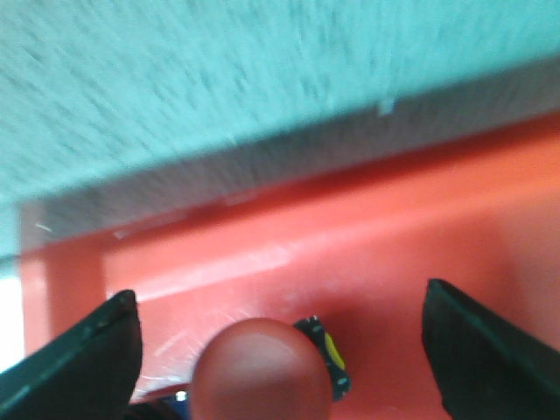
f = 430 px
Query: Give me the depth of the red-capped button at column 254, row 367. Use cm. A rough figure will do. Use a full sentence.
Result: The red-capped button at column 254, row 367 sits 10 centimetres from the camera.
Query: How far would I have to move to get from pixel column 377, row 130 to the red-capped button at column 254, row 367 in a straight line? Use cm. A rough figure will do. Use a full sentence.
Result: The distance from pixel column 377, row 130 to the red-capped button at column 254, row 367 is 9 centimetres.
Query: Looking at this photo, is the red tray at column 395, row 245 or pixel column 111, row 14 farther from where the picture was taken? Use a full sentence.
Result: Depth comparison of the red tray at column 395, row 245 and pixel column 111, row 14: the farther is the red tray at column 395, row 245.
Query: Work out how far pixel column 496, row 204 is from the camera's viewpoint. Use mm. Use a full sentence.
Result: The distance from the camera to pixel column 496, row 204 is 174 millimetres.
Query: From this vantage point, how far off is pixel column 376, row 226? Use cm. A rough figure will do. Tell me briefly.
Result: Pixel column 376, row 226 is at a depth of 18 centimetres.
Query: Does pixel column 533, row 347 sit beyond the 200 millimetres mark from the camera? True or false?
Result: false
